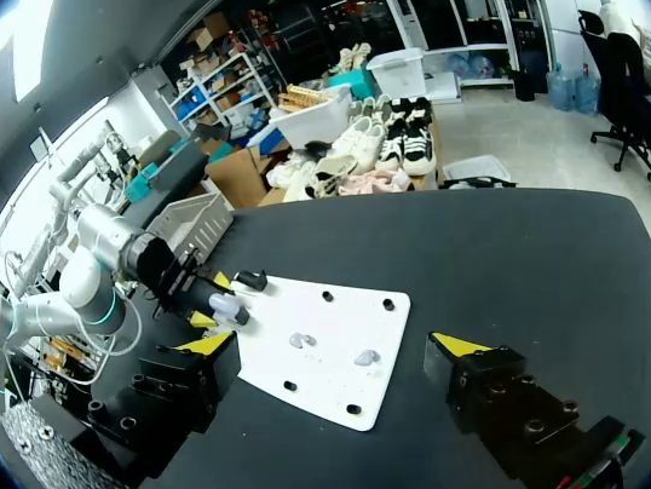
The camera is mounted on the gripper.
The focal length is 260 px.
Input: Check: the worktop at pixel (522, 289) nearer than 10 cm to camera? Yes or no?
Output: No
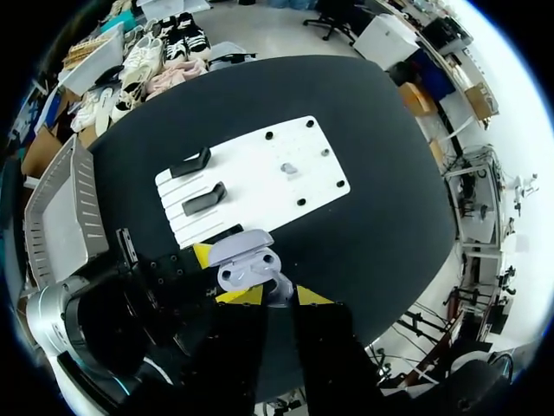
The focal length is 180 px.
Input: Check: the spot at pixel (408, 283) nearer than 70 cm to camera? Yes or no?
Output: Yes
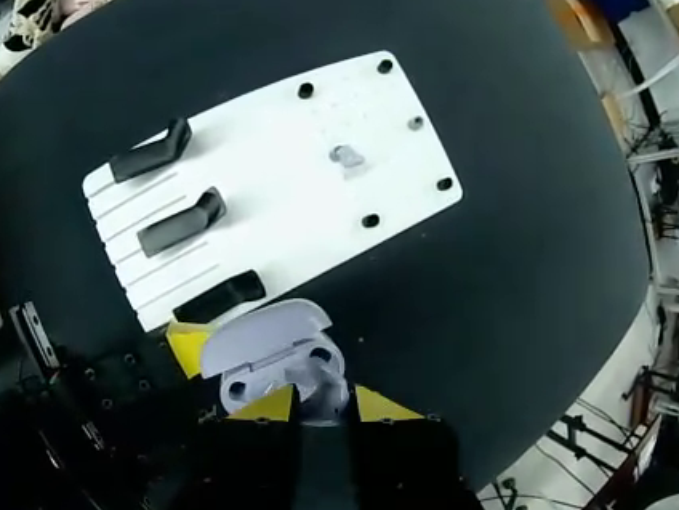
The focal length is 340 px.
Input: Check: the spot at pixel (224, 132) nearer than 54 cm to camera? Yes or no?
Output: Yes
